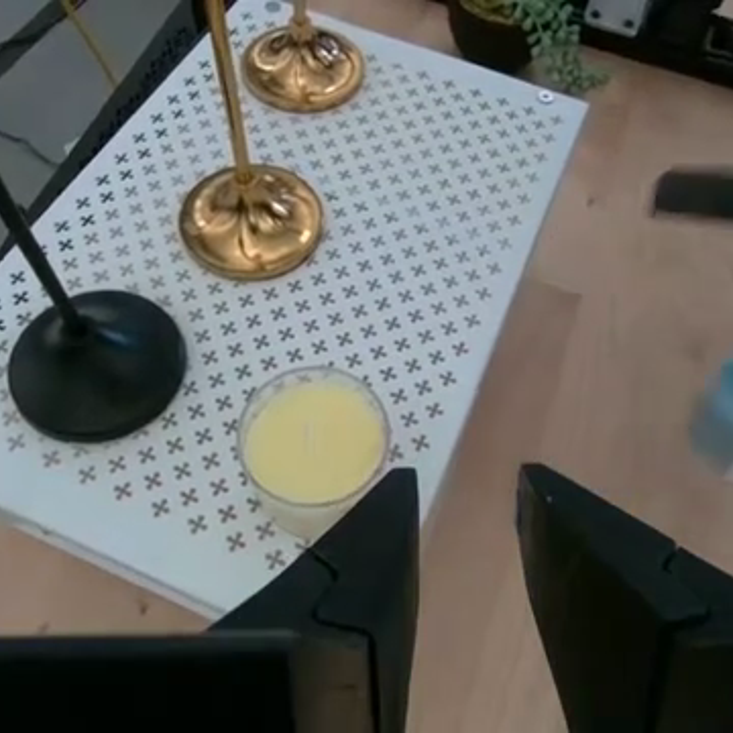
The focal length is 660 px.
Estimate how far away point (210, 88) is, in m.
0.354
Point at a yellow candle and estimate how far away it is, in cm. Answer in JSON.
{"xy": [316, 430], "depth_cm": 22.4}
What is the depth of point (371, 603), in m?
0.063
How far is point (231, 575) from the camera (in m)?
0.237
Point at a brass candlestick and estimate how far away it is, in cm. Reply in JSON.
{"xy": [302, 60], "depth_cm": 34.8}
